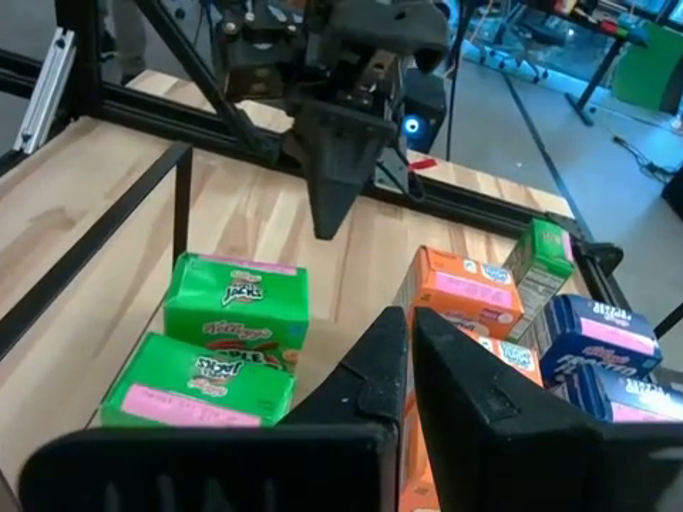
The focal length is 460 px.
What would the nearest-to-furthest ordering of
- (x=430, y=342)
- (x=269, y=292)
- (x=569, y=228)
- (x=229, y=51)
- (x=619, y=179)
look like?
(x=430, y=342) < (x=269, y=292) < (x=229, y=51) < (x=569, y=228) < (x=619, y=179)

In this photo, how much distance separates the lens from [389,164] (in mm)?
676

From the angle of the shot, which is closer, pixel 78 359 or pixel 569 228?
pixel 78 359

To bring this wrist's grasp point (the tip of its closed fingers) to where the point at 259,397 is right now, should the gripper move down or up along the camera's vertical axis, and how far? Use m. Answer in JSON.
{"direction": "down", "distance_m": 0.044}

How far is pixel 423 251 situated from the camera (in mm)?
318

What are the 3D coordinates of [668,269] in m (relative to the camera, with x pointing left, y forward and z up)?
(-1.905, 2.551, -0.079)

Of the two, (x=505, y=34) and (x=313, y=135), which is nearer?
(x=313, y=135)

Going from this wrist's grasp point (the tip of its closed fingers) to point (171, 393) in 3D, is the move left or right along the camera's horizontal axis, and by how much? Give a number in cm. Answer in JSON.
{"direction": "left", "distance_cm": 8.9}

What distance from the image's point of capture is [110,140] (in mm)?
603

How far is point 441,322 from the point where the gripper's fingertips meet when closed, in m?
0.015

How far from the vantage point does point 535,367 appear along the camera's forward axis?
0.258 m

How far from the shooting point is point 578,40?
13.758ft

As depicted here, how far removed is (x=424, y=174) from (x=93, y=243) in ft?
1.905

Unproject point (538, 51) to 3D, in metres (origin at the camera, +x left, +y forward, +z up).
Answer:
(-1.920, 4.342, 1.986)

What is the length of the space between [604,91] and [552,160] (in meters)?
1.528

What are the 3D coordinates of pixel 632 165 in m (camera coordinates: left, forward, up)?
(-2.464, 3.725, 0.765)

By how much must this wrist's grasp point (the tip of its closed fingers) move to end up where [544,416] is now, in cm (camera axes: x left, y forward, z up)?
(-0.8, -5.0, -0.3)

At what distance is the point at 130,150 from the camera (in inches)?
23.56

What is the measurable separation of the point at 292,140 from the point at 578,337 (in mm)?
232

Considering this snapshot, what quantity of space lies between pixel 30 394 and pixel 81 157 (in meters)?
0.316

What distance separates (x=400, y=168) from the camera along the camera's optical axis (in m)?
0.680

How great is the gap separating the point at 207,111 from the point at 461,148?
256.5 centimetres

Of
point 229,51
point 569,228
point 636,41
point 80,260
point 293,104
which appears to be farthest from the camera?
point 636,41

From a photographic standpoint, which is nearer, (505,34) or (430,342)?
(430,342)

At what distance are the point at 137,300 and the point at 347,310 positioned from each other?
20.0cm

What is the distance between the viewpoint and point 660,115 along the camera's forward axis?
13.429 ft

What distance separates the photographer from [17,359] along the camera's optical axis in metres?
0.364
